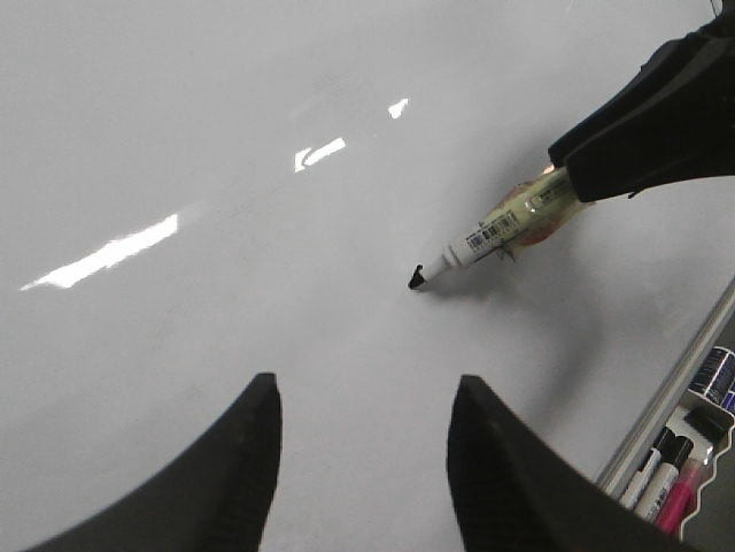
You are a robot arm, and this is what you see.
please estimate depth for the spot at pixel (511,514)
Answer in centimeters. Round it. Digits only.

8

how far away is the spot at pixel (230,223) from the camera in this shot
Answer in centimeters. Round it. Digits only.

20

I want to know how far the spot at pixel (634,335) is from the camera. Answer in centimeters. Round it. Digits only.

37

